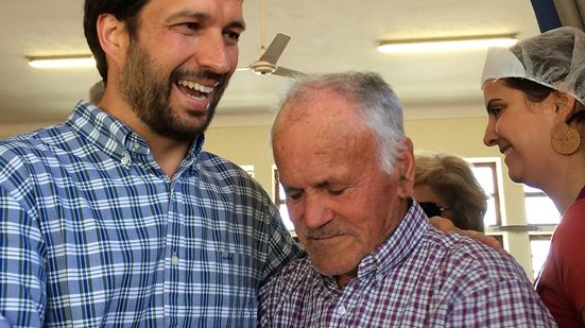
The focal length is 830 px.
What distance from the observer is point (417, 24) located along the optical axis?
25.8 feet

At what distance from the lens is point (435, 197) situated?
9.48ft

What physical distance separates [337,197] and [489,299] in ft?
1.10

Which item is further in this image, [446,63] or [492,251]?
[446,63]

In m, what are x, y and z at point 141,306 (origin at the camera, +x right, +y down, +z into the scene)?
(-0.28, 0.26, 1.52)

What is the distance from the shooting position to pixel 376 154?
5.21 feet

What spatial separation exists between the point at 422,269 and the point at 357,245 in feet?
0.41

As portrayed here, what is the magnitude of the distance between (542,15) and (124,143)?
1.25 m

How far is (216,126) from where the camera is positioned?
11.8 m

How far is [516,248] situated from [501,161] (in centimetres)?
116

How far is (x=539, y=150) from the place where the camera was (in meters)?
1.93

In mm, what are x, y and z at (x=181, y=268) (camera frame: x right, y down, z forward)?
(-214, 199, 1592)

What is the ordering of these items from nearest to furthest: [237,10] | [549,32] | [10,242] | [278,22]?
[10,242] → [237,10] → [549,32] → [278,22]

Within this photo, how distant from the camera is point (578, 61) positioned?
6.23 feet

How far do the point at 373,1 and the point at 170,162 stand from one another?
5.77 metres

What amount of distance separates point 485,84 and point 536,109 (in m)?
0.15

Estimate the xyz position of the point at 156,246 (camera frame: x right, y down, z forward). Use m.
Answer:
(-0.26, 0.16, 1.57)

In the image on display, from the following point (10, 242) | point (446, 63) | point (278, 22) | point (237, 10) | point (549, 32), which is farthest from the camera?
point (446, 63)

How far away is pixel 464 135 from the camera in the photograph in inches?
453

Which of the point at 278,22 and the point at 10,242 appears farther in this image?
the point at 278,22

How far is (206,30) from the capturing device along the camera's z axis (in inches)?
63.9

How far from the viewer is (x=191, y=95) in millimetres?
1633

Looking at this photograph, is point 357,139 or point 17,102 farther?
point 17,102
